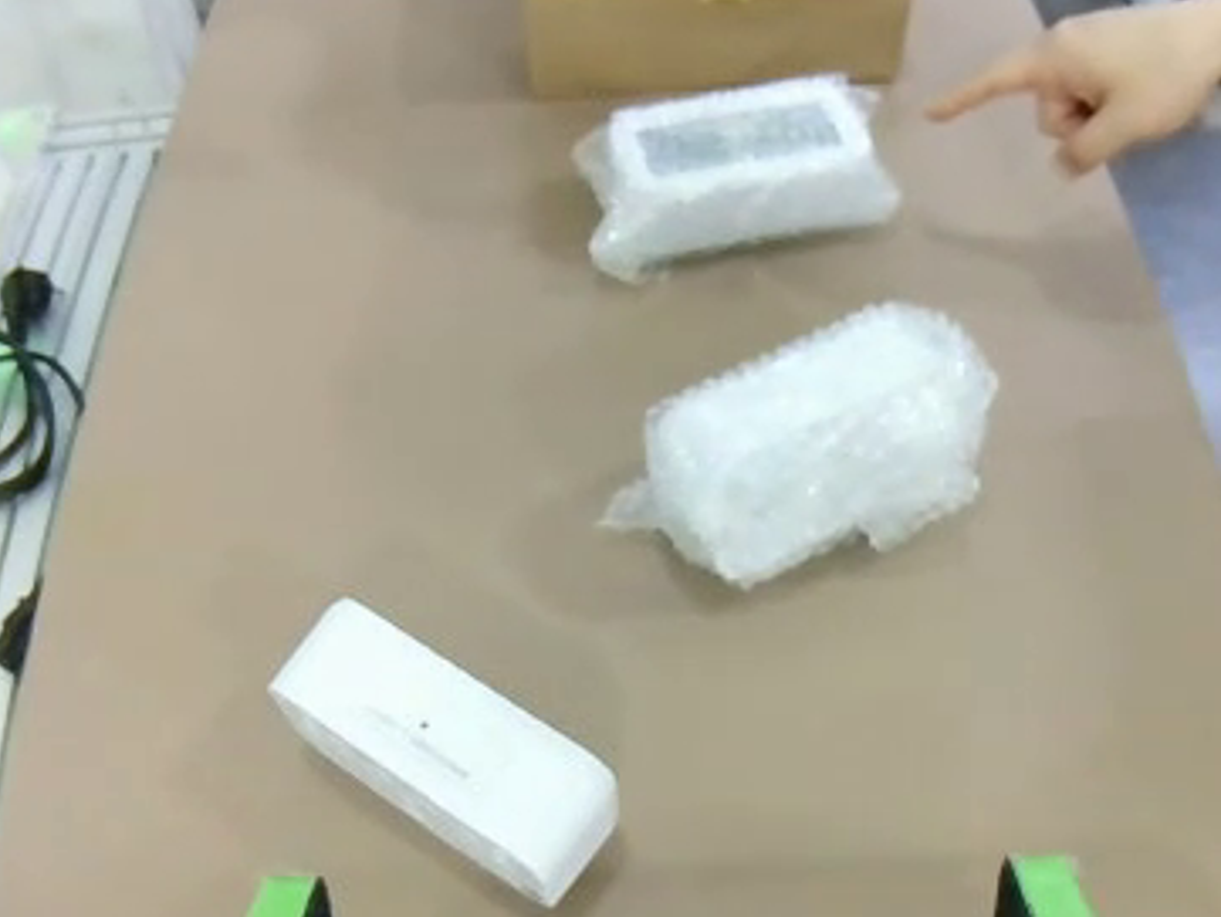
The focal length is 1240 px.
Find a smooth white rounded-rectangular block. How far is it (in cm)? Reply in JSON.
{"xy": [468, 763], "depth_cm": 43.7}
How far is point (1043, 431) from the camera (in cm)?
61.1
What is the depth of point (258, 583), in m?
0.556
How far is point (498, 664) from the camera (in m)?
0.538
